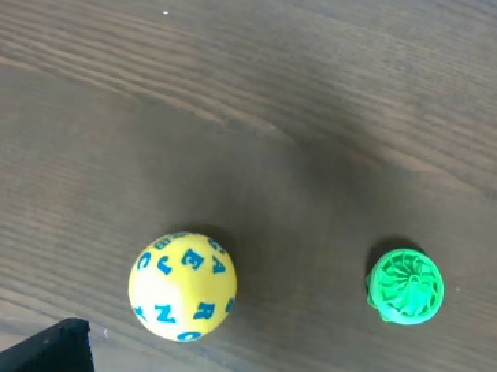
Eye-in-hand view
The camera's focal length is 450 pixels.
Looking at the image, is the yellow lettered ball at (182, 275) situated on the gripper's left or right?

Left

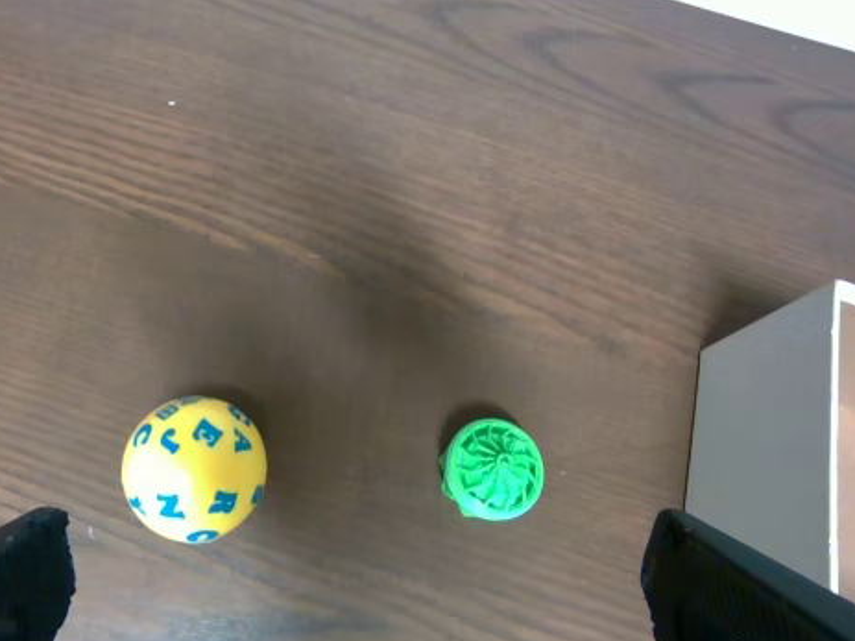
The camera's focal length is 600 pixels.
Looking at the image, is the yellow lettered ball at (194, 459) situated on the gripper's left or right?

Left

